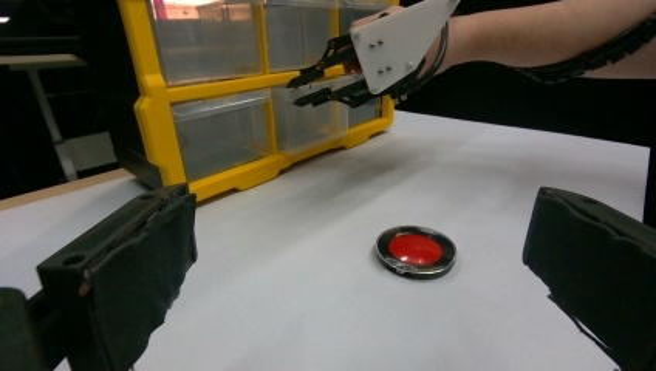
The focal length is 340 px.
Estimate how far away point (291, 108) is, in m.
0.41
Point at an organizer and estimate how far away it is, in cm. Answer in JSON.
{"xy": [220, 51], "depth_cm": 33.3}
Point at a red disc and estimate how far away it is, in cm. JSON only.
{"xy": [415, 249], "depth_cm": 25.8}
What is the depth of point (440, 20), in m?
0.25
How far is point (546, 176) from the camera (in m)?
0.40
